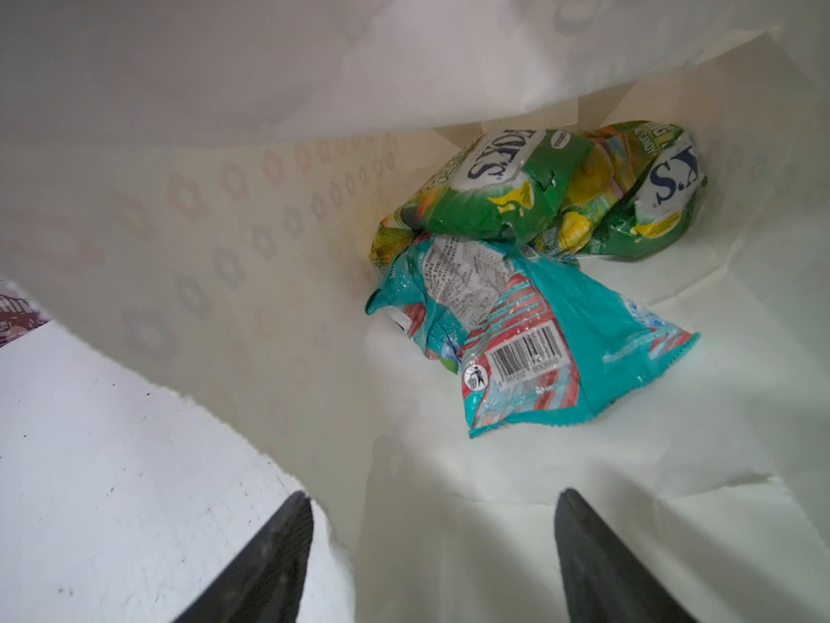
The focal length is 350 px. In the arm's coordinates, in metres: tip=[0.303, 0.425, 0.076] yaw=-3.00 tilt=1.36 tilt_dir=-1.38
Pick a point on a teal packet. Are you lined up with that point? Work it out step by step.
Teal packet: pixel (548, 344)
Going straight down, the gripper lands at: (467, 586)
Gap right in the image ≈ 0.046 m
Gap up in the image ≈ 0.068 m
Image right, in the arm's axes = (cos(yaw), sin(yaw)) = (cos(-3.00), sin(-3.00)) = (-0.990, -0.141)
Image up, in the arm's axes = (-sin(yaw), cos(yaw)) = (0.141, -0.990)
Move = gap right × image right + gap up × image up = 0.046 × (-0.990, -0.141) + 0.068 × (0.141, -0.990) = (-0.036, -0.074) m
Goal = tip + move = (0.303, 0.425) + (-0.036, -0.074) = (0.267, 0.351) m
Length of the move = √((-0.036)² + (-0.074)²) = 0.082 m
Lined up (within 0.02 m)? 0.082 ≥ 0.02, so no
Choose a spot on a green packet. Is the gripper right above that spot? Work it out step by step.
Green packet: pixel (493, 195)
Going straight down, the gripper lands at: (467, 586)
Gap right in the image ≈ 0.033 m
Gap up in the image ≈ 0.124 m
Image right, in the arm's axes = (cos(yaw), sin(yaw)) = (cos(-3.00), sin(-3.00)) = (-0.990, -0.141)
Image up, in the arm's axes = (-sin(yaw), cos(yaw)) = (0.141, -0.990)
Move = gap right × image right + gap up × image up = 0.033 × (-0.990, -0.141) + 0.124 × (0.141, -0.990) = (-0.015, -0.127) m
Goal = tip + move = (0.303, 0.425) + (-0.015, -0.127) = (0.288, 0.298) m
Length of the move = √((-0.015)² + (-0.127)²) = 0.128 m
Lined up (within 0.02 m)? 0.128 ≥ 0.02, so no
